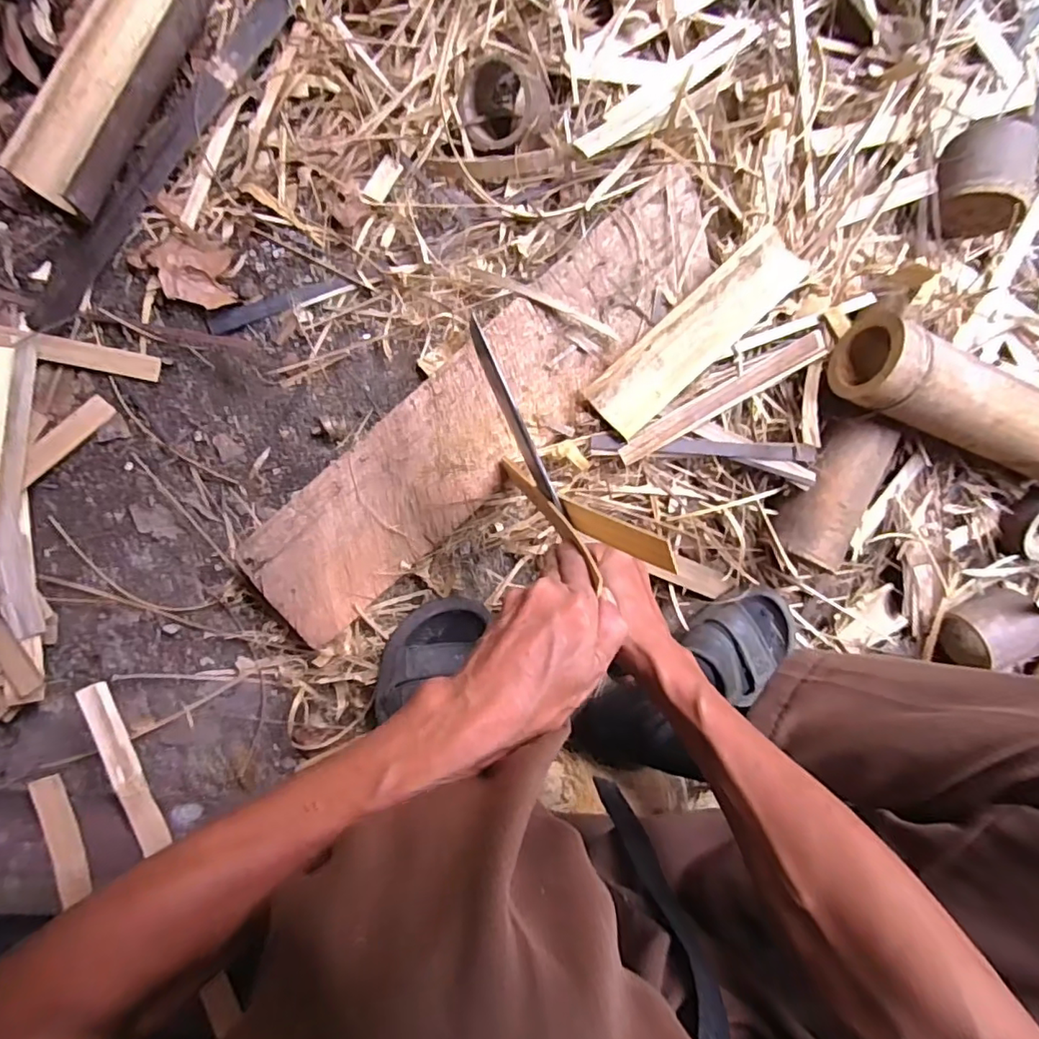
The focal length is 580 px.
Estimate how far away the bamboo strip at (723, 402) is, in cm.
56.2
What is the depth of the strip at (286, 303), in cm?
54.3
